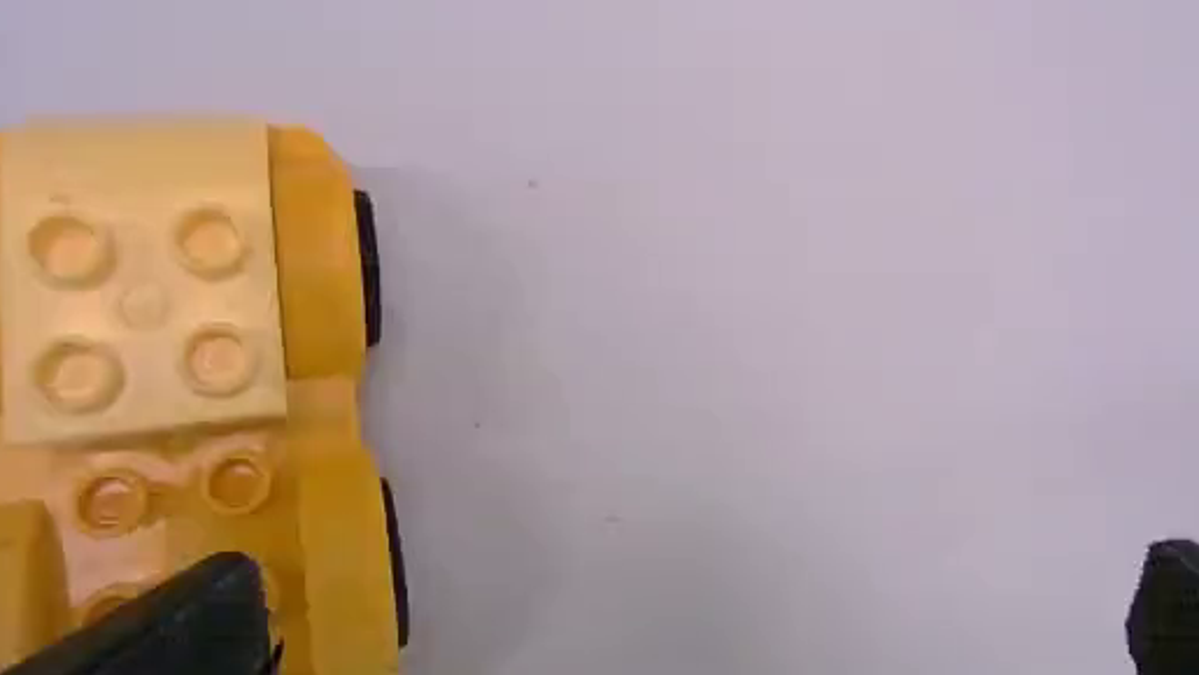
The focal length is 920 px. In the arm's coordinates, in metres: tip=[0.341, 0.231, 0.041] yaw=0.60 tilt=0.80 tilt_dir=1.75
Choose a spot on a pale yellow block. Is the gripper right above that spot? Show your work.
Pale yellow block: pixel (133, 224)
Where the gripper would land: (535, 561)
Error right in the image ~ -0.064 m
Error up in the image ~ 0.045 m
Image right, in the arm's axes = (cos(yaw), sin(yaw)) = (cos(0.60), sin(0.60)) = (0.825, 0.565)
Image up, in the arm's axes = (-sin(yaw), cos(yaw)) = (-0.565, 0.825)
Move = error right * image right + error up * image up = -0.064 * (0.825, 0.565) + 0.045 * (-0.565, 0.825) = (-0.078, 0.001) m
Goal = tip + move = (0.341, 0.231) + (-0.078, 0.001) = (0.263, 0.232) m
Distance to move = sqrt((-0.078)**2 + 0.001**2) = 0.078 m
Lined up (within 0.02 m)? 0.078 >= 0.02, so no
